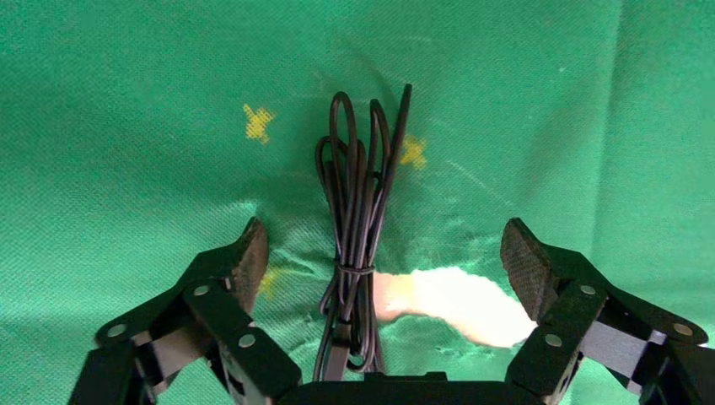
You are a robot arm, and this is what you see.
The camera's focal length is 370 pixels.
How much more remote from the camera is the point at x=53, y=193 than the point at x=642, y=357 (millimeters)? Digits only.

50

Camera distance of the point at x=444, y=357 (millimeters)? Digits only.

174

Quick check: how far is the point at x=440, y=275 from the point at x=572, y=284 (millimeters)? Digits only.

72

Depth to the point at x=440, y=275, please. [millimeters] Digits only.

169

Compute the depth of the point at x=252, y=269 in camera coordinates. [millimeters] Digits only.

130

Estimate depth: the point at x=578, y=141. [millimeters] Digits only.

173

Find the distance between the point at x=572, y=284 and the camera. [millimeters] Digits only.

102

